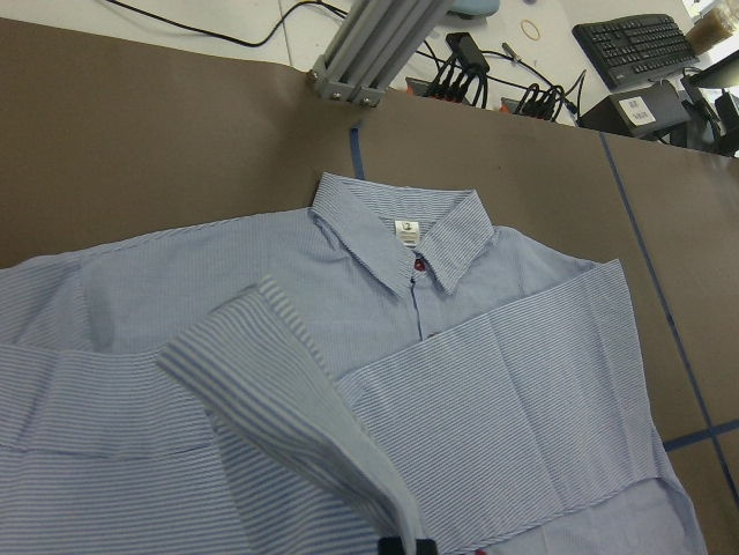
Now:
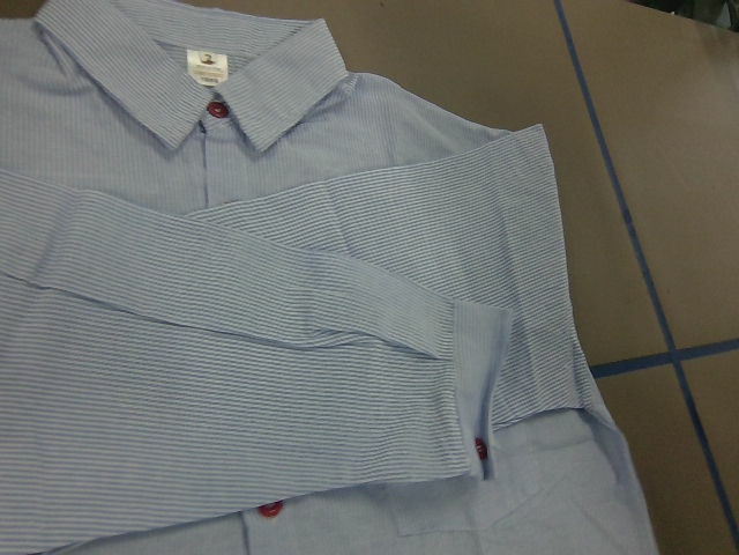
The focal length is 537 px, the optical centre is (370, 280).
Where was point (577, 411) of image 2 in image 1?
[656, 479]
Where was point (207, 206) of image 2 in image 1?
[421, 339]
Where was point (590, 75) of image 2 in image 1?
[637, 209]
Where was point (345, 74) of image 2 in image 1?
[492, 231]
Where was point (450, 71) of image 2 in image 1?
[550, 216]
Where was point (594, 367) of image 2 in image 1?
[665, 445]
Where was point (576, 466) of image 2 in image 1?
[660, 521]
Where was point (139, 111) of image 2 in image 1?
[375, 271]
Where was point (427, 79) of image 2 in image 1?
[536, 225]
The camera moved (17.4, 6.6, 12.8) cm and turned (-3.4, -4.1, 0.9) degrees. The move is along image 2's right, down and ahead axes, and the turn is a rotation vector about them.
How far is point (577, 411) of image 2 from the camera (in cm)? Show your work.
Same point in image 1: (656, 479)
Lens distortion: small
Corrected for the turn = (656, 479) rotated by (3.4, 4.1, -0.9) degrees = (704, 446)
Disparity in x = 704 − 577 = 127 px
Pixels from centre = 704 − 370 = 334 px
Depth = (focal length × move right − pixels from centre × move ahead) ÷ disparity = (537 × 17.4 − 334 × 12.8) ÷ 127 = (9343.8 − 4275.2) ÷ 127 = 5068.6 ÷ 127 = 39.9 cm
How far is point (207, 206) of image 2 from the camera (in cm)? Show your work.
Same point in image 1: (421, 339)
Lens distortion: small
Corrected for the turn = (421, 339) rotated by (3.4, 4.1, -0.9) degrees = (460, 306)
Disparity in x = 460 − 207 = 253 px
Pixels from centre = 460 − 370 = 90 px
Depth = (focal length × move right − pixels from centre × move ahead) ÷ disparity = (537 × 17.4 − 90 × 12.8) ÷ 253 = (9343.8 − 1152) ÷ 253 = 8191.8 ÷ 253 = 32.4 cm
